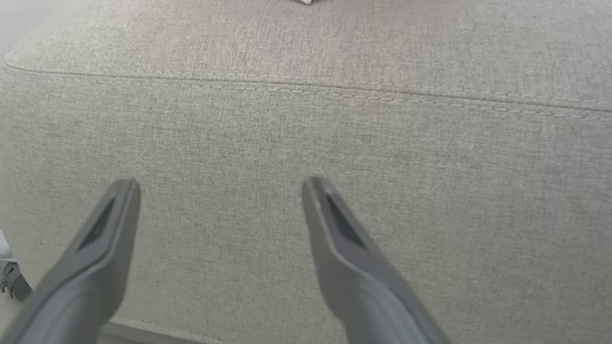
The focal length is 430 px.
**Question:** How far would I have to move to get from the surface at (594,118) to the surface at (455,130) in a straight line, in centimetres? Roughly is fine.
**Answer:** 6cm

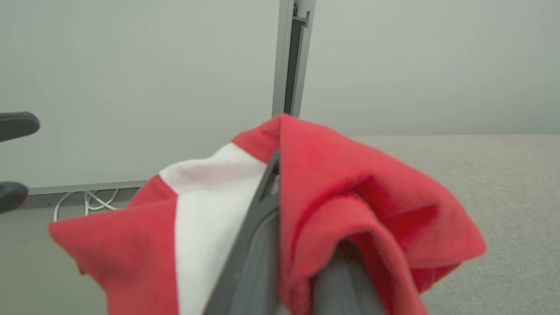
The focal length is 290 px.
**Question:** How far would I have to move to get from the surface at (270,7) to the surface at (55,176) in a straight line, in centimetres? Roughly is fine.
**Answer:** 64cm

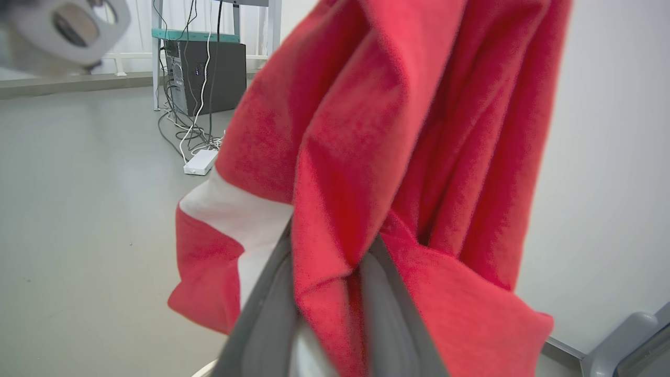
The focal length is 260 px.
**Question:** How far would I have to move to get from the surface at (585,203) to the surface at (560,211) in a straight line, in centimetres? Roughly is fine.
**Answer:** 4cm

